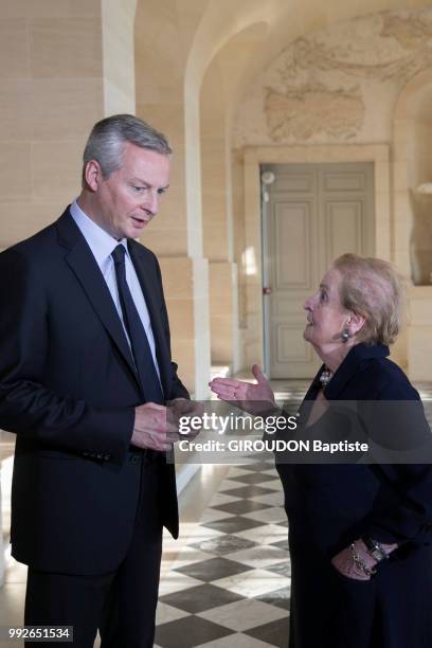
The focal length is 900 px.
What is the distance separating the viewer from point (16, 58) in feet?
18.0

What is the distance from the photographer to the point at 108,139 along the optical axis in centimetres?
222

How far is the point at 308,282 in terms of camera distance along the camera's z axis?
13.8 m

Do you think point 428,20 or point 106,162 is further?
point 428,20

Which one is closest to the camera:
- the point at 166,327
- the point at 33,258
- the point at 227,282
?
the point at 33,258

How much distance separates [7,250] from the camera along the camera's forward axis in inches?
87.1

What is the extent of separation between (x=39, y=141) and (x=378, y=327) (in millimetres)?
3644

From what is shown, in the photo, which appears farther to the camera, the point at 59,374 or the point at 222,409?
the point at 222,409

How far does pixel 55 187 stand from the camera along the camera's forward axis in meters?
5.57

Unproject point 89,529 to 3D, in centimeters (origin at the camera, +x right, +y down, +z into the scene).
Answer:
(-32, 51, 224)

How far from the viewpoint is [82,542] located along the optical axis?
2.23 m

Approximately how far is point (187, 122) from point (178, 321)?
2088mm

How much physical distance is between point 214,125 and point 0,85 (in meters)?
7.30

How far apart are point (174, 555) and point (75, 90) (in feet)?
9.32

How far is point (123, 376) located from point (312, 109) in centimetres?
1154

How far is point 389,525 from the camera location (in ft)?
7.23

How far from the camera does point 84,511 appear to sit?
7.36 ft

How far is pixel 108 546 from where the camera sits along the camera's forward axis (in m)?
2.26

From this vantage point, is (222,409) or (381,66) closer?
(222,409)

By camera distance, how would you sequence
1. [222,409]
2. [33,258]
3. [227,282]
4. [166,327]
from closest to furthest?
[33,258] < [166,327] < [222,409] < [227,282]

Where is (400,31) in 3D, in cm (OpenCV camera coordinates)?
(268, -424, 1299)

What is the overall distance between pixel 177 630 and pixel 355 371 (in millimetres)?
2130

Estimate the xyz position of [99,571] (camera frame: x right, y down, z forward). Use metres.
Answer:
(-0.29, 0.62, 2.24)
